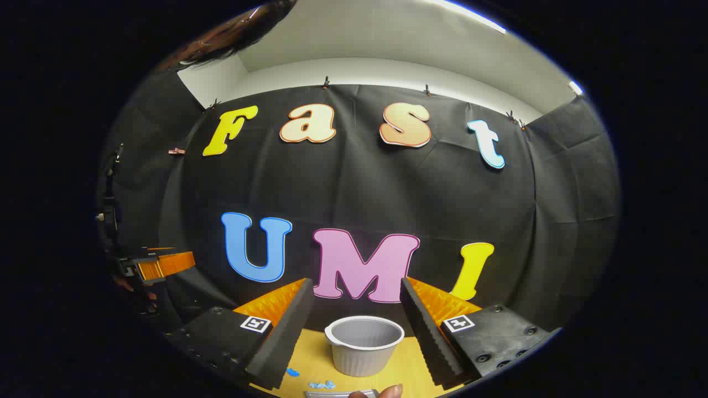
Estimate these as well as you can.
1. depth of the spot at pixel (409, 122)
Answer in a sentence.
From where the picture was taken, the spot at pixel (409, 122) is about 672 mm away.
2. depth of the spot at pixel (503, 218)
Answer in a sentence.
From where the picture was taken, the spot at pixel (503, 218) is about 566 mm away.
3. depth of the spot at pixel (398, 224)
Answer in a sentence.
From where the picture was taken, the spot at pixel (398, 224) is about 588 mm away.
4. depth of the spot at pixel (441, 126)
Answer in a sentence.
From where the picture was taken, the spot at pixel (441, 126) is about 664 mm away.
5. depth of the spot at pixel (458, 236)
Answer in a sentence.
From where the picture was taken, the spot at pixel (458, 236) is about 564 mm away.
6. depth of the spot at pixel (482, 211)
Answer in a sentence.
From where the picture was taken, the spot at pixel (482, 211) is about 579 mm away.
